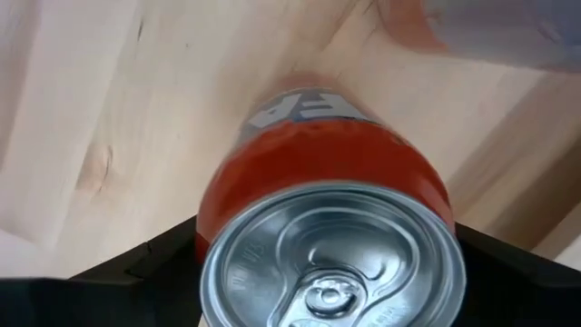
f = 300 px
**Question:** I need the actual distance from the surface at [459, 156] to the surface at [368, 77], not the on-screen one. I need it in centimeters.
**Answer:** 7.5 centimeters

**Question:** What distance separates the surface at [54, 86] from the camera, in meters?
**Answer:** 0.158 meters

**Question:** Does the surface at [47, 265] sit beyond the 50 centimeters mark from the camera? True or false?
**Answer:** false

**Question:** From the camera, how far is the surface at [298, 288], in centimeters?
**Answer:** 7.1 centimeters

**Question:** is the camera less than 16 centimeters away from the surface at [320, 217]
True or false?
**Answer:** true

